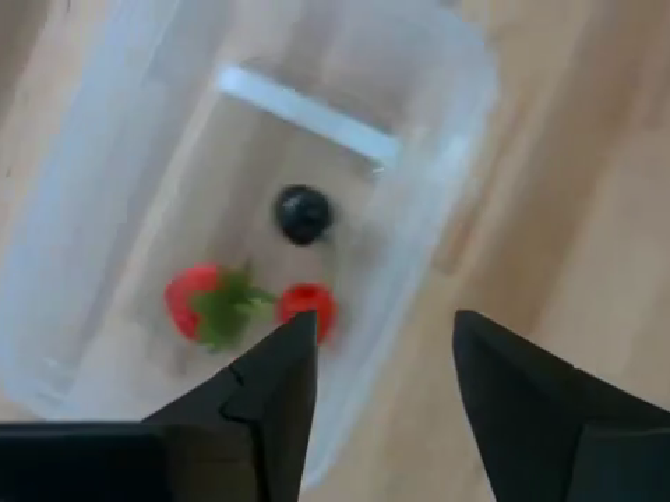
Between the spot at pixel (384, 101) and the spot at pixel (533, 445), the one more in the foreground is the spot at pixel (533, 445).
Between the spot at pixel (265, 442) and the spot at pixel (285, 329), the more distant from the lens is the spot at pixel (285, 329).
A string stretched from the spot at pixel (384, 101) to the spot at pixel (265, 442) would measure 0.167 metres.
The camera is separated from the spot at pixel (363, 194) by 0.197 metres.
